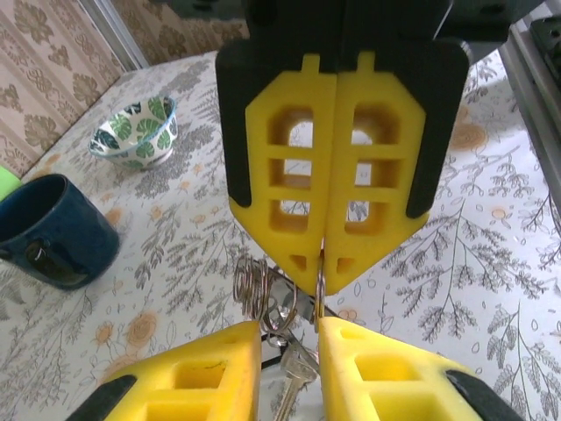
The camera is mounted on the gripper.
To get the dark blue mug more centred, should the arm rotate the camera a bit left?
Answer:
Yes.
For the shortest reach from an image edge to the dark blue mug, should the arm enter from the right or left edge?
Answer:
Left.
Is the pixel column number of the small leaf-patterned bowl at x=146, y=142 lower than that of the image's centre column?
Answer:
Yes.
